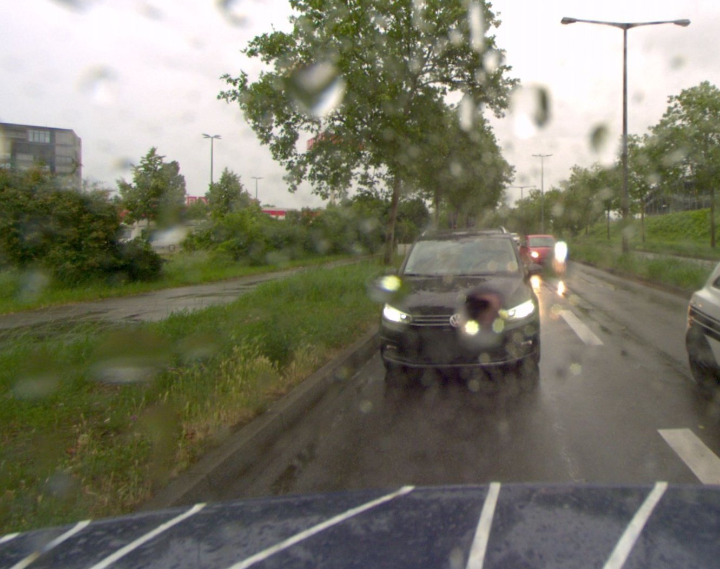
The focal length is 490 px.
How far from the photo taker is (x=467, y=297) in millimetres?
5410

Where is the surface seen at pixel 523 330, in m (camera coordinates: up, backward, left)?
(-0.51, -5.07, -1.75)

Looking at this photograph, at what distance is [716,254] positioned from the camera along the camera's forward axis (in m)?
24.8

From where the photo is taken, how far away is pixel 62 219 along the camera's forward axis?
1555 centimetres

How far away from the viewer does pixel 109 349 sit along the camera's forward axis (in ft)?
22.1

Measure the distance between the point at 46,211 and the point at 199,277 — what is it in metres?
5.13

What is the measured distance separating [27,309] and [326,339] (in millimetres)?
8239

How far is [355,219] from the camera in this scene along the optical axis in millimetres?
36637

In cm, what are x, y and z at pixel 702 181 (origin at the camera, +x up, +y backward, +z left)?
(690, -2868, -2342)

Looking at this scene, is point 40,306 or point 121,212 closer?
point 40,306

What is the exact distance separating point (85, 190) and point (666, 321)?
16.3m

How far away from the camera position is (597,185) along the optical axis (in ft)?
176

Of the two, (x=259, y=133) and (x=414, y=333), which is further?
(x=259, y=133)

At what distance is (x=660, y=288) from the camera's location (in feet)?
37.4

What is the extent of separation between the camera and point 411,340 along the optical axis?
5101mm

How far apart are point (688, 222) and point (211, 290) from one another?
72.9 meters

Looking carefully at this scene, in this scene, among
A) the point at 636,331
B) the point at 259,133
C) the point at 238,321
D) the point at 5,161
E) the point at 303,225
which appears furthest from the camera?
the point at 303,225

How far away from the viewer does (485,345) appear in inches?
190

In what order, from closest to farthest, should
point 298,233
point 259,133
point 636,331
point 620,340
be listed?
point 620,340
point 636,331
point 259,133
point 298,233

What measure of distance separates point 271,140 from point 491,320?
14089 millimetres

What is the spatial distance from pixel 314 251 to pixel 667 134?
24.0 m

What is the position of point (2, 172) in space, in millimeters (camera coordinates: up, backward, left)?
(2943, -15212, 8552)

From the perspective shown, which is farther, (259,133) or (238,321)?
(259,133)
